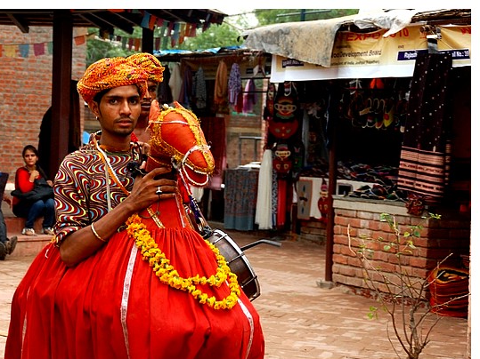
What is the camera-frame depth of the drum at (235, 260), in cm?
354.3
